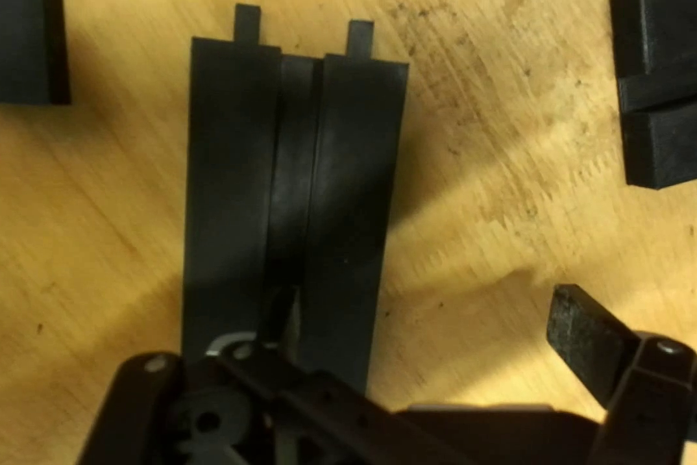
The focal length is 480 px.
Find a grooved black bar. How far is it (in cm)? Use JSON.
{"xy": [233, 99], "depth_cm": 14.7}
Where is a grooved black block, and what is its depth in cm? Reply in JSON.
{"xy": [681, 35], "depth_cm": 14.9}
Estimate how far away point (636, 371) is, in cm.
9.9
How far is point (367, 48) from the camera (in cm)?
15.2
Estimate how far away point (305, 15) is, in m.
0.15
